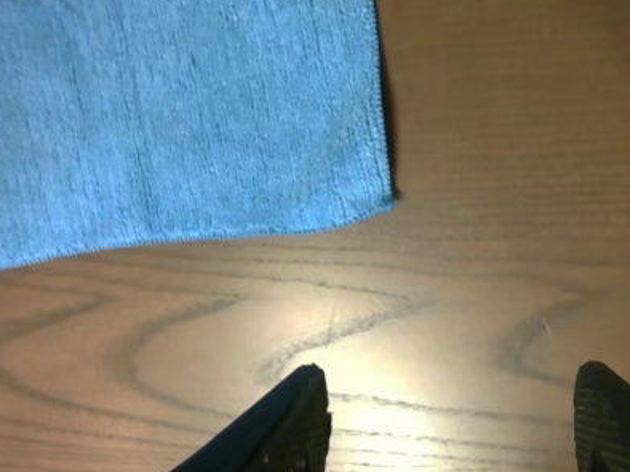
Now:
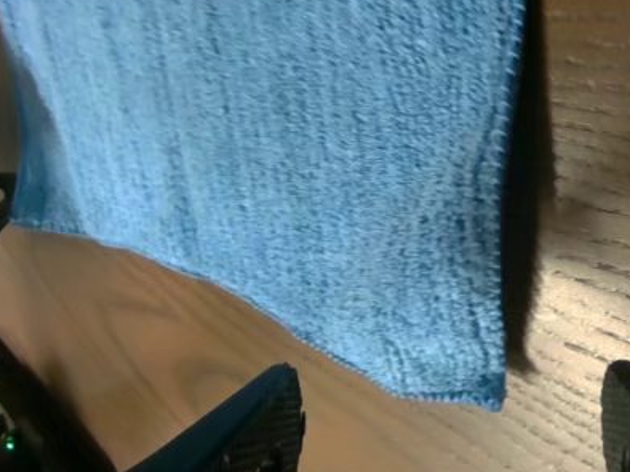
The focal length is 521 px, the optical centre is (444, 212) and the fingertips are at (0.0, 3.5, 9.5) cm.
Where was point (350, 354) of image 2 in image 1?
[307, 222]
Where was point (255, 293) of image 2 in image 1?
[219, 228]
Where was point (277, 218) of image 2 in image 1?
[242, 169]
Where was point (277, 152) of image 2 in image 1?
[244, 129]
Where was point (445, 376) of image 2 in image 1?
[365, 203]
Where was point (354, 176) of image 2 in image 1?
[299, 128]
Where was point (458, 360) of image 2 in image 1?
[370, 192]
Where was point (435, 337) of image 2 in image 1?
[359, 182]
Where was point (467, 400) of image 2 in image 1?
[378, 210]
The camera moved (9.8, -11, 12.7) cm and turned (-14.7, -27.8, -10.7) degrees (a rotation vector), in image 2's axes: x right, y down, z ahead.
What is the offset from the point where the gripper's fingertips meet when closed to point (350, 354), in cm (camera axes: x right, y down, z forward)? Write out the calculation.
Match in image 1: (307, 222)
Lens distortion: small
With the camera's turn undone = (307, 222) rotated by (14.7, 27.8, 10.7) degrees = (578, 82)
Shift in y = 82 - 354 = -272 px
Pixels from centre = 82 - 212 = -130 px
Depth = (focal length * move down - pixels from centre * move ahead) / shift = (521 * (-11) - (-130) * 12.7) / (-272) = (-5731 - (-1651)) / (-272) = -4080 / (-272) = 15.0 cm
Right of the camera = (x - centre x) * depth / focal length = (350 - 444) * 15.0 / 521 = -2.7 cm
Down from the camera = (y - centre y) * depth / focal length = (354 - 212) * 15.0 / 521 = 4.1 cm
Offset = (right, down, depth) - fingertips = (-2.7, 4.1, 15.0) - (0.0, 3.5, 9.5) = (-2.7, 0.6, 5.5) cm
Between the fingers? no
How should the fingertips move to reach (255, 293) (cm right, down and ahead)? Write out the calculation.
Match in image 1: (219, 228)
Lens distortion: small
With the camera's turn undone = (219, 228) rotated by (14.7, 27.8, 10.7) degrees = (495, 77)
Shift in x = 495 - 255 = 240 px
Pixels from centre = 495 - 444 = 51 px
Depth = (focal length * move right - pixels from centre * move ahead) / shift = (521 * 9.8 - 51 * 12.7) / 240 = (5105.8 - 647.7) / 240 = 4458.1 / 240 = 18.6 cm
Right of the camera = (x - centre x) * depth / focal length = (255 - 444) * 18.6 / 521 = -6.7 cm
Down from the camera = (y - centre y) * depth / focal length = (293 - 212) * 18.6 / 521 = 2.9 cm
Offset = (right, down, depth) - fingertips = (-6.7, 2.9, 18.6) - (0.0, 3.5, 9.5) = (-6.7, -0.6, 9.1) cm
Between the fingers? no
